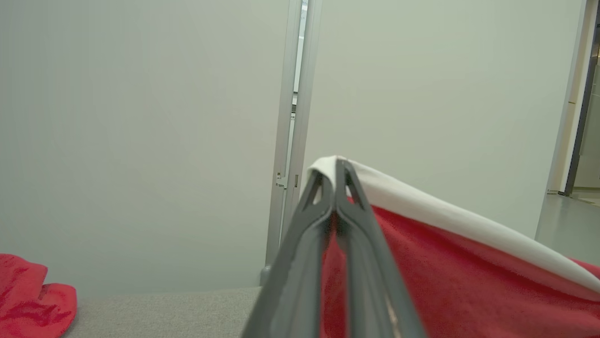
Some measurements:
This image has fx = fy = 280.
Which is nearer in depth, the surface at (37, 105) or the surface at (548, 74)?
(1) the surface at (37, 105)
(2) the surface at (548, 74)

1

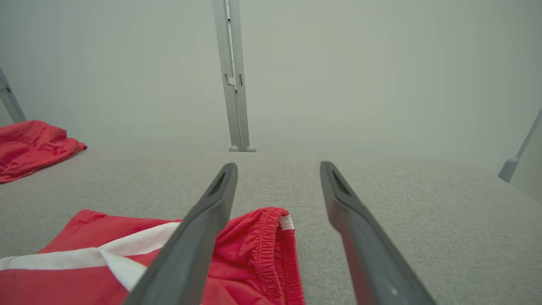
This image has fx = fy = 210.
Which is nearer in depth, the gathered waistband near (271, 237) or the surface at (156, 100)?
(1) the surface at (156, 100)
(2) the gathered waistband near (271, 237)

2

